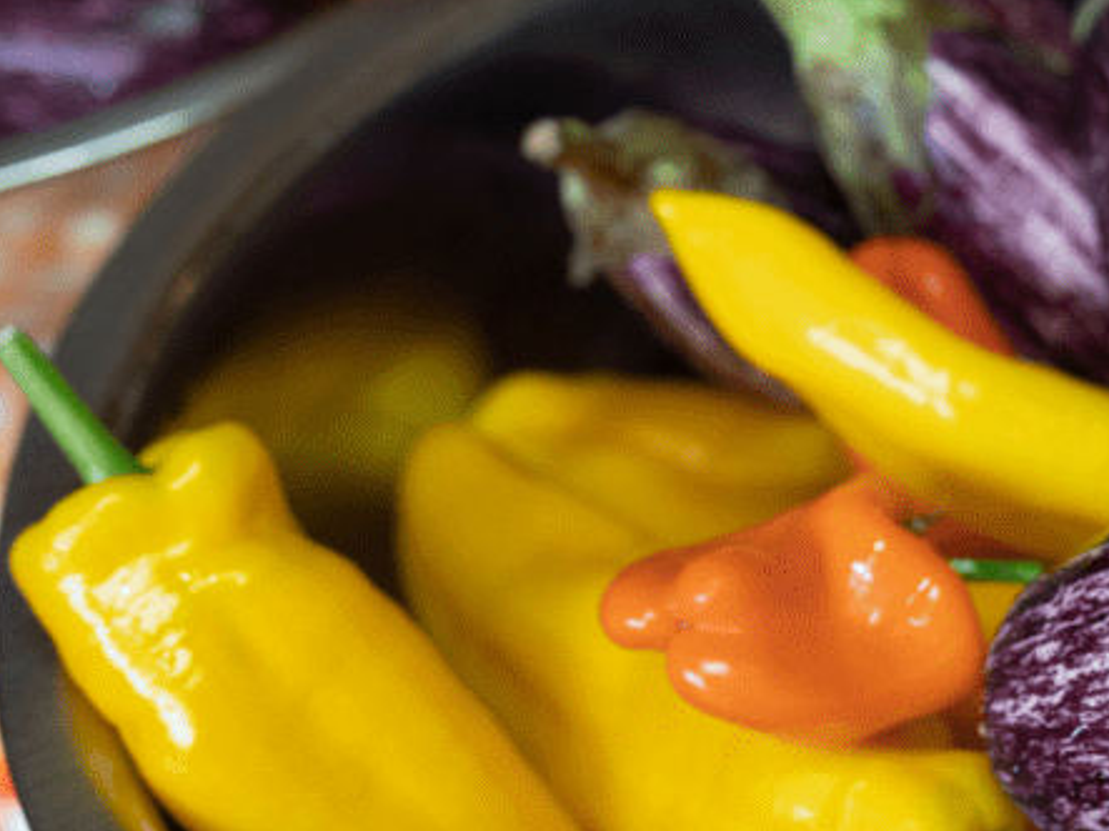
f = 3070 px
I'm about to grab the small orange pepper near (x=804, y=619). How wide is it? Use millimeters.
39 mm.
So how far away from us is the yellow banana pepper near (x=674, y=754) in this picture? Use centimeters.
52.5 cm.
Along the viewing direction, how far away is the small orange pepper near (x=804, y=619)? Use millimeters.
499 mm.
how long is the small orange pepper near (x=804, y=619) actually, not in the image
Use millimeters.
62 mm.
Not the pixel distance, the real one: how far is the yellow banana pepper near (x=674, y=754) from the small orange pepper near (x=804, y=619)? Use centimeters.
4.4 cm.
